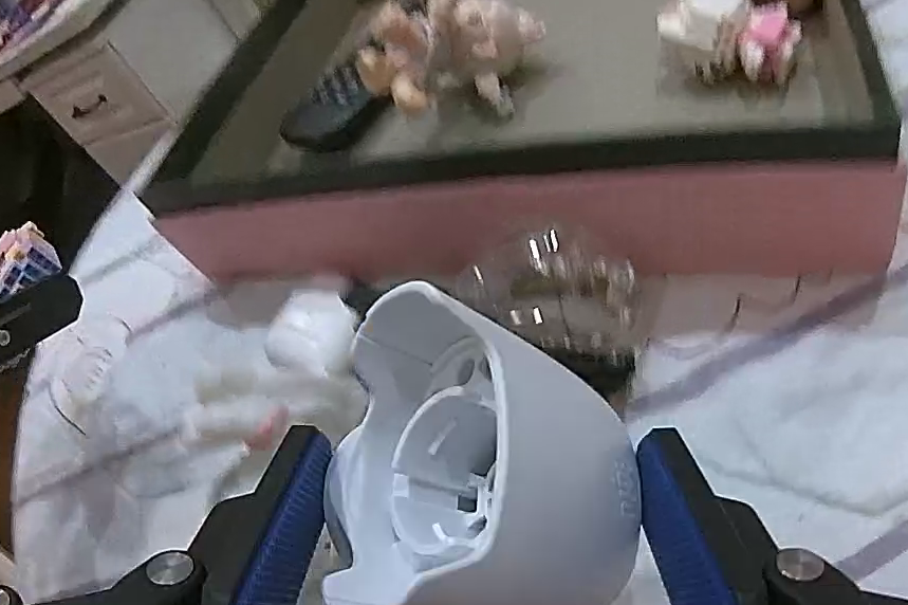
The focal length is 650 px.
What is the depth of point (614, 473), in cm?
9.8
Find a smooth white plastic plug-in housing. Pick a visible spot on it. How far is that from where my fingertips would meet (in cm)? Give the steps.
Where the fingertips would meet: at (484, 459), depth: about 12.9 cm
Smooth white plastic plug-in housing: at (535, 549), depth: about 8.4 cm
Forward = object depth - fingertip depth = 8.4 - 12.9 = -4.5 cm
Right of the fingertips: about 0.7 cm
Down from the fingertips: about 0.1 cm
Total distance = sqrt(forward^2 + right^2 + down^2) = sqrt((-4.5)^2 + 0.7^2 + 0.1^2) = 4.6 cm
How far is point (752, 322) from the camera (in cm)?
18.1
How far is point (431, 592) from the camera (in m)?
0.08
